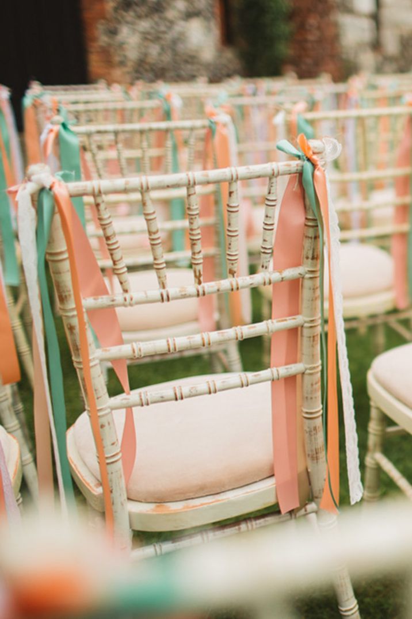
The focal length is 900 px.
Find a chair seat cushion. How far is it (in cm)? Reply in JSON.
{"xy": [195, 443], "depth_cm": 137.6}
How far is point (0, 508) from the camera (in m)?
1.247
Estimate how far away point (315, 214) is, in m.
1.205
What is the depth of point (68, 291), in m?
1.165
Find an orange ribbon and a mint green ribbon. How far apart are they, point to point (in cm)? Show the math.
Orange ribbon: pixel (331, 347), depth ≈ 127.2 cm
Mint green ribbon: pixel (318, 219), depth ≈ 120.4 cm
Offset in the image plane ≈ 17.6 cm
Depth offset = 127.2 − 120.4 = 6.8 cm
Distance = √(offset in the image plane² + depth offset²) = √(17.6² + 6.8²) = 18.9 cm
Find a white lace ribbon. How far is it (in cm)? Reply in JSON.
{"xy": [343, 349], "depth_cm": 127.3}
